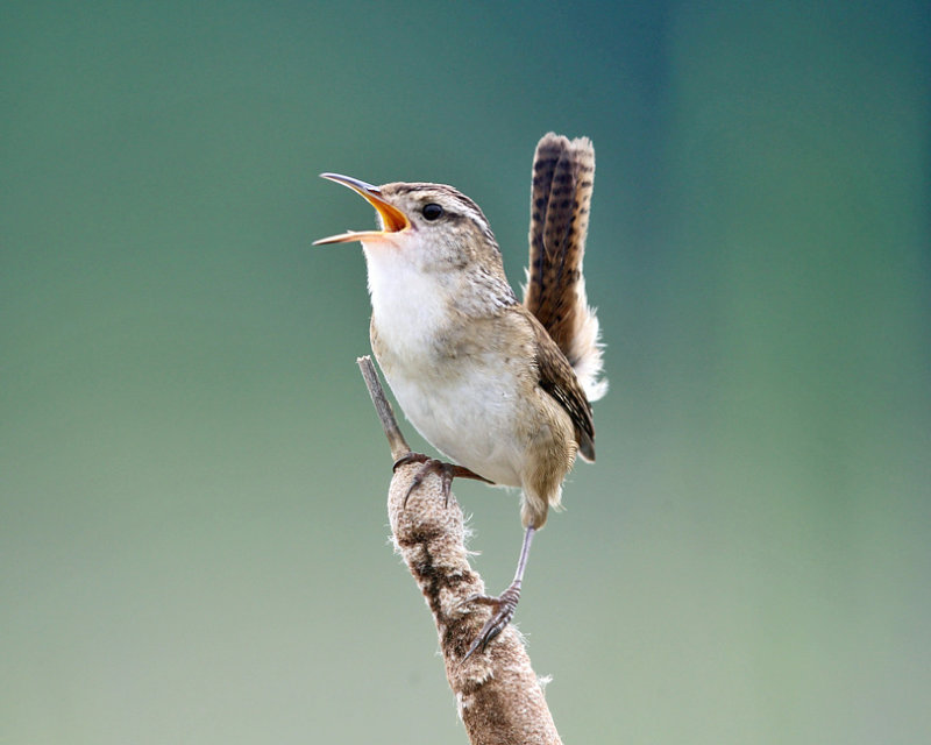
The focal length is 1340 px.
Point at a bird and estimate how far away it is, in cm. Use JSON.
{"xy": [487, 338], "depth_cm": 23.3}
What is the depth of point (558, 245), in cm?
25.4
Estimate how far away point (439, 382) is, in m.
0.23
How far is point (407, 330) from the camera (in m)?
0.23
